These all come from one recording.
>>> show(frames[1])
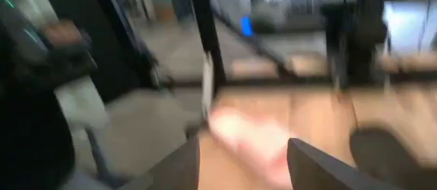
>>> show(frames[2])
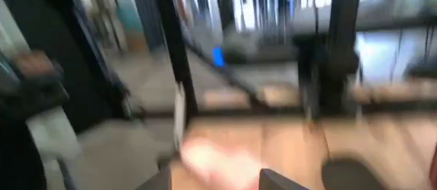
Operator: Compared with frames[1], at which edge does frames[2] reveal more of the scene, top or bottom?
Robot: top
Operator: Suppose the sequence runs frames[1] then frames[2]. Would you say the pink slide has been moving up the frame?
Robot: no
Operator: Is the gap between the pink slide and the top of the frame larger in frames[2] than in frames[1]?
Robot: yes
